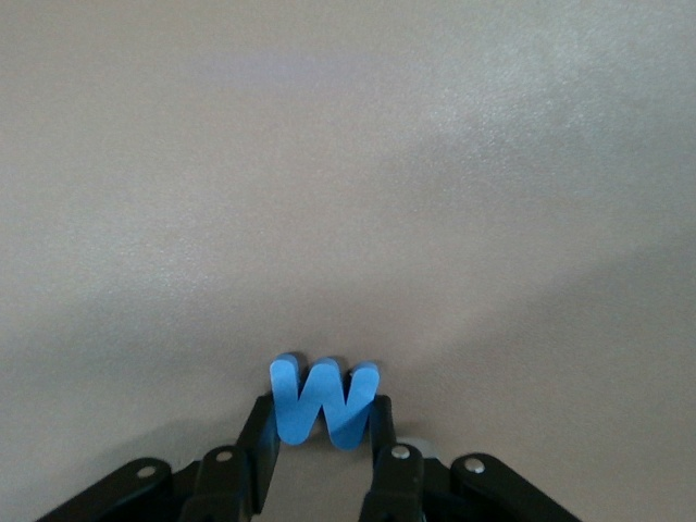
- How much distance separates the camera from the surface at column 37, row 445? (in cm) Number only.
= 16.4
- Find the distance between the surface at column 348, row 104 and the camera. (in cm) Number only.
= 14.6
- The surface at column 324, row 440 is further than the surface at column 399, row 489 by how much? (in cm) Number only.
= 6.3
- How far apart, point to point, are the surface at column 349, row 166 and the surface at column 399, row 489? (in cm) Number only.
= 10.1
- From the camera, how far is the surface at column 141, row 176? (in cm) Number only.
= 15.1
